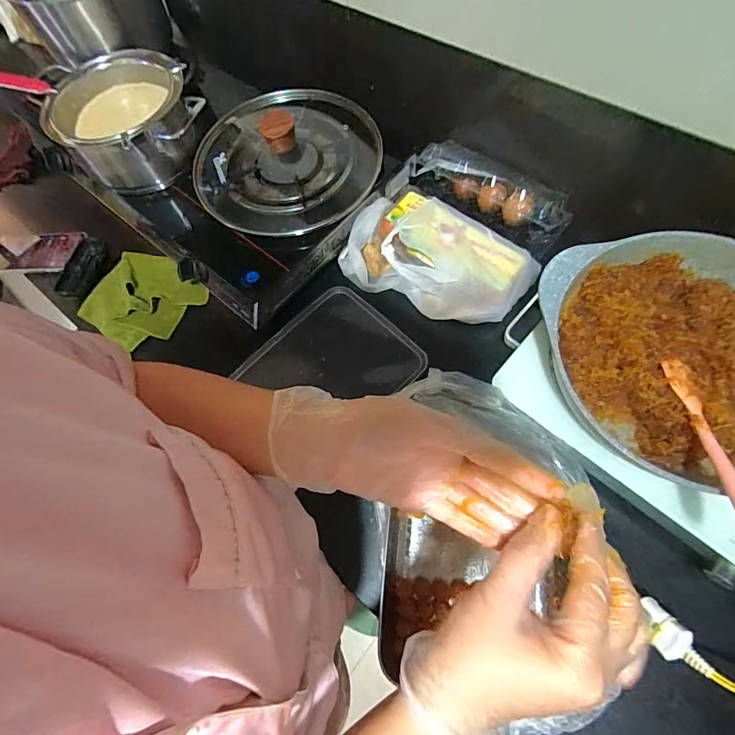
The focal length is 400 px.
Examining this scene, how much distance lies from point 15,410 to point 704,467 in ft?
1.824

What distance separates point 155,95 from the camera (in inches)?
24.42

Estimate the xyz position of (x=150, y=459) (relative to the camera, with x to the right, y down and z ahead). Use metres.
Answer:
(-0.107, 0.046, 0.196)

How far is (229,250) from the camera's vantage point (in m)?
0.708

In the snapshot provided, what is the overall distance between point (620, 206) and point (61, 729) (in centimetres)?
69.7

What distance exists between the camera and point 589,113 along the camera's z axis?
0.567 metres

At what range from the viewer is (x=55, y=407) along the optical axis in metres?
0.177

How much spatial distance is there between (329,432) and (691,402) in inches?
15.30

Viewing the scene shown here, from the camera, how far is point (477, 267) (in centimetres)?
54.3

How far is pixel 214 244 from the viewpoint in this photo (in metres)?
0.715

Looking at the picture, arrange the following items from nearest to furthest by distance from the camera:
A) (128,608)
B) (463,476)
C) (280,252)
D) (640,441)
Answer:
(128,608)
(463,476)
(640,441)
(280,252)

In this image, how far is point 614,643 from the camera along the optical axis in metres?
0.205

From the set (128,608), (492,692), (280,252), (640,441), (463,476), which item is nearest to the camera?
(128,608)

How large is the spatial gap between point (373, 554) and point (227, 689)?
309 millimetres

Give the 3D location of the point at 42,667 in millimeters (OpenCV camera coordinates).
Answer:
(-109, 100, 133)

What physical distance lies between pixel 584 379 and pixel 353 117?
52.3cm

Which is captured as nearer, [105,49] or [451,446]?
[451,446]

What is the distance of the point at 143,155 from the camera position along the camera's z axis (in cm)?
57.9

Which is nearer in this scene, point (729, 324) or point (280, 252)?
point (729, 324)

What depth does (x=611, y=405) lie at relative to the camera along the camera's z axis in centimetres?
44.0

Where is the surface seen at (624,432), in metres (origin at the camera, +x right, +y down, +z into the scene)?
(0.283, 0.072, 0.438)

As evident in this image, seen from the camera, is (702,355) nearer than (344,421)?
No

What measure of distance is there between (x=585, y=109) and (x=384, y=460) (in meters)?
0.611
